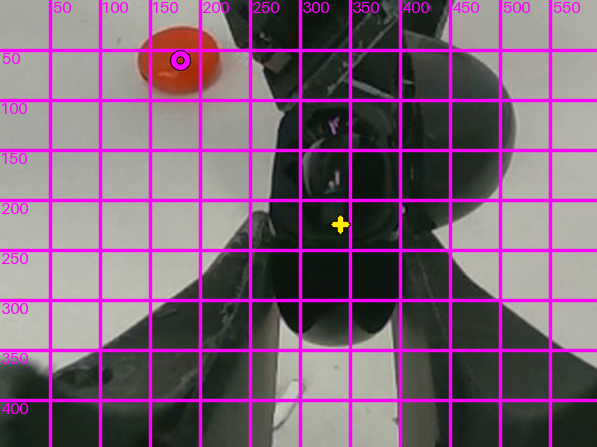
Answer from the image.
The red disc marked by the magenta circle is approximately 0.049 metres in width.
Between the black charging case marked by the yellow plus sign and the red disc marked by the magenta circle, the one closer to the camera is the black charging case.
